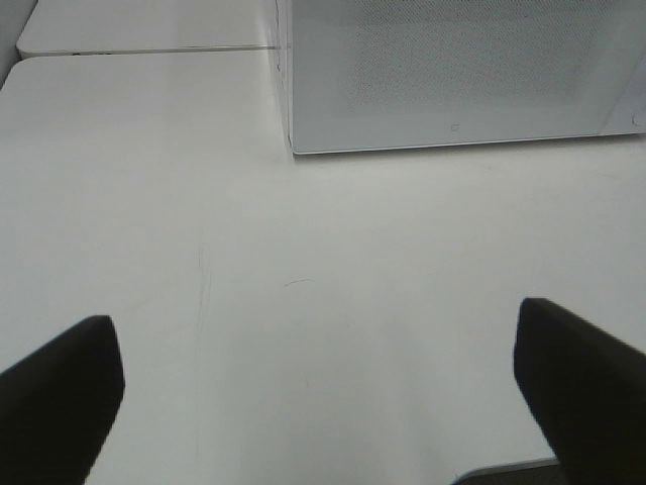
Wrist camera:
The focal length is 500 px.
**Question:** What's the camera's distance to the microwave at x=454, y=72?
**Answer:** about 48.9 centimetres

**Question:** What's the camera's distance to the surface at x=396, y=322?
**Answer:** about 42.6 centimetres

**Question:** What's the camera's distance to the surface at x=364, y=69?
**Answer:** about 47.1 centimetres

**Question:** What's the camera's distance to the surface at x=557, y=445?
**Answer:** about 10.5 centimetres

**Question:** What's the camera's distance to the surface at x=544, y=451?
**Answer:** about 36.2 centimetres

**Question:** What's the camera's distance to the surface at x=185, y=349?
**Answer:** about 40.3 centimetres

**Question:** How much distance separates the camera from the surface at x=329, y=374?
**Answer:** about 39.3 centimetres

**Question:** The surface at x=271, y=342 is how far from the camera?
**Answer:** about 41.0 centimetres

